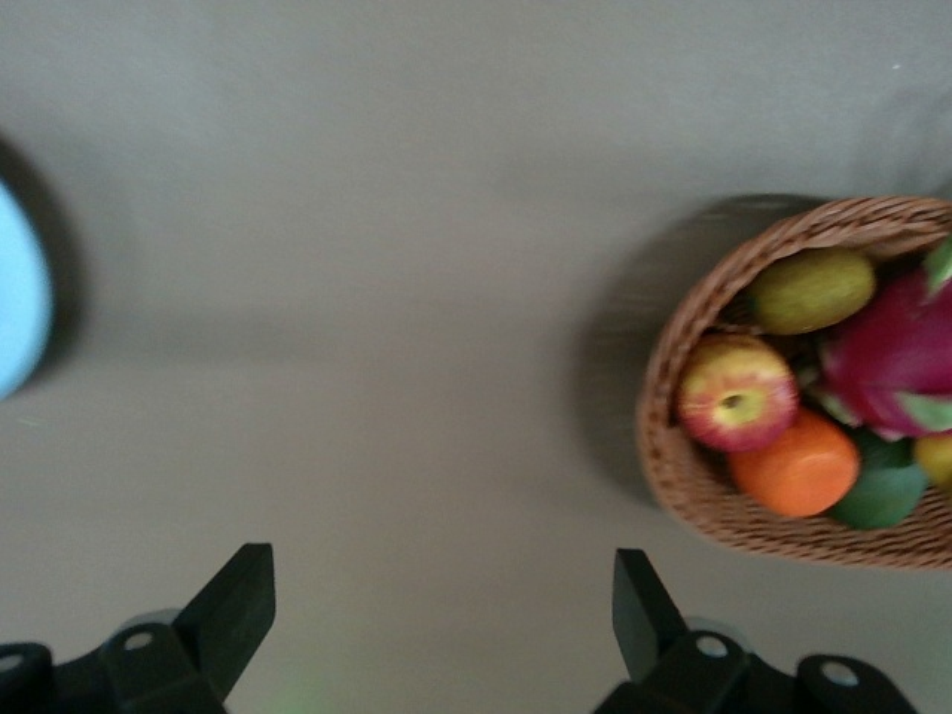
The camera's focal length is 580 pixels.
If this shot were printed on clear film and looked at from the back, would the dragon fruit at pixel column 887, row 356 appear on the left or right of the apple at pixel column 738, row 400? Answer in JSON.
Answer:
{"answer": "left"}
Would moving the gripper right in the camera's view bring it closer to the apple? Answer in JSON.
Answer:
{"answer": "yes"}
